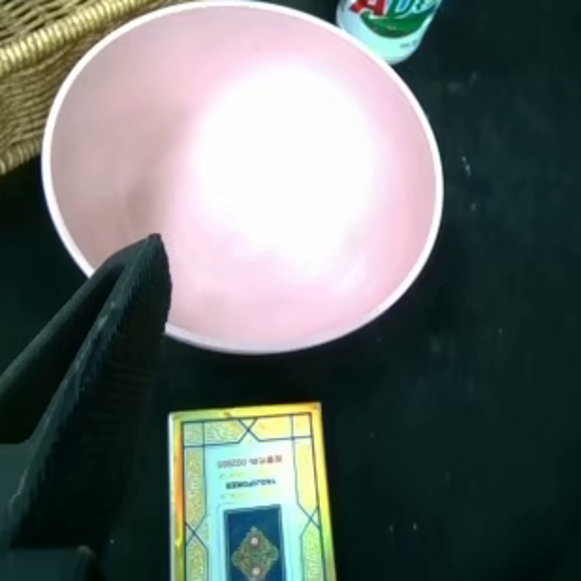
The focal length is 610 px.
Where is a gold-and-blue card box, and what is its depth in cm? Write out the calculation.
Location: (252, 542)
Edges: (171, 506), (327, 499)
Apparent size = sqrt((327 - 171)**2 + (506 - 499)**2) = 156 px
Actual size ~ 5.9 cm
Depth = focal length * actual size / apparent size = 610 * 5.9 / 156 = 23.1 cm
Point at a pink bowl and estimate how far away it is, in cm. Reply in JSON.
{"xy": [239, 143], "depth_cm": 29.0}
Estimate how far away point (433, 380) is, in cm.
28.5
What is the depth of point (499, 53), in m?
0.377
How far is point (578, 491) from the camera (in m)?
0.281
